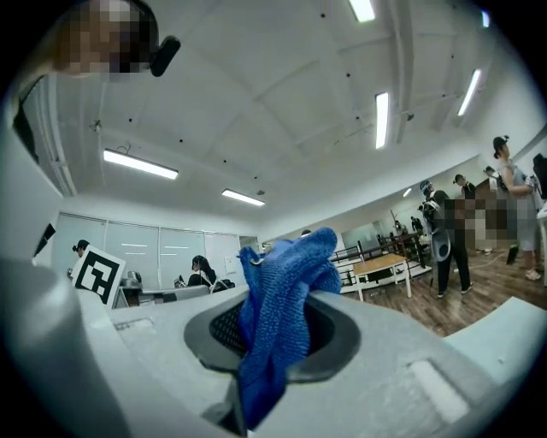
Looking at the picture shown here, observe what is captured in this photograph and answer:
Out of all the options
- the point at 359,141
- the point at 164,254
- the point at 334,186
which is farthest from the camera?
the point at 334,186

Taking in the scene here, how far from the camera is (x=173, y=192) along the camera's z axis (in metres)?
2.689

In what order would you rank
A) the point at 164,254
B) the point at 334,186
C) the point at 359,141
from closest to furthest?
the point at 164,254, the point at 359,141, the point at 334,186

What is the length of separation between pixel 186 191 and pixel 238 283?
2875 mm

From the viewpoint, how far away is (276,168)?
11.244 ft

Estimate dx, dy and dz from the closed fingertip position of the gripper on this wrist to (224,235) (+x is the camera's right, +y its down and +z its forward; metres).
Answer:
(-1.459, 0.405, 3.449)

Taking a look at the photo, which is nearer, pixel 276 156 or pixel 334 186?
pixel 276 156

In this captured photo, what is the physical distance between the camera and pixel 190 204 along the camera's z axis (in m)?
3.001

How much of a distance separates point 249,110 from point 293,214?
3.188 m

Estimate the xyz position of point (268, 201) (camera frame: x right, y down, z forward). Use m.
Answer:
(-0.239, -0.697, 4.826)

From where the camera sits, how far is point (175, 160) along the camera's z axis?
2.234m

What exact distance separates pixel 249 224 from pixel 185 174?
8.557 ft

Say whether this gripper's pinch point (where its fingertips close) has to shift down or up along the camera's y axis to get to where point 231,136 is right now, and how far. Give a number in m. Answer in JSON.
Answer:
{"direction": "up", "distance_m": 1.745}

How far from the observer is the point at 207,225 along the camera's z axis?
3.227m

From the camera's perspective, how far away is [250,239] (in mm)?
4597

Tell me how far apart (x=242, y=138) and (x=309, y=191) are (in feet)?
8.500

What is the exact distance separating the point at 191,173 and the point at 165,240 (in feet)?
5.480

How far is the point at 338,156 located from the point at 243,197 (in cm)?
288.3

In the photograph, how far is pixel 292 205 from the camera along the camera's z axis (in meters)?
4.361

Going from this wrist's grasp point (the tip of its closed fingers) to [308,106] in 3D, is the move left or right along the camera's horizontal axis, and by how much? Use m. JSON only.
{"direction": "right", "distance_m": 0.631}

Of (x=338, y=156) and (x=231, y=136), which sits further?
(x=338, y=156)

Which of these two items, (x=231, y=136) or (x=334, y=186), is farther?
(x=334, y=186)

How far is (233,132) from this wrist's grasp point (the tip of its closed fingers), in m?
2.878

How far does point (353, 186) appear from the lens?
3.301 m

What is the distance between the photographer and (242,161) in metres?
2.942

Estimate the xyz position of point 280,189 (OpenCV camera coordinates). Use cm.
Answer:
(19.6, -104.9, 436.1)

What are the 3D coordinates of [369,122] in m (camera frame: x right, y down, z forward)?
(2.220, -2.282, 2.180)
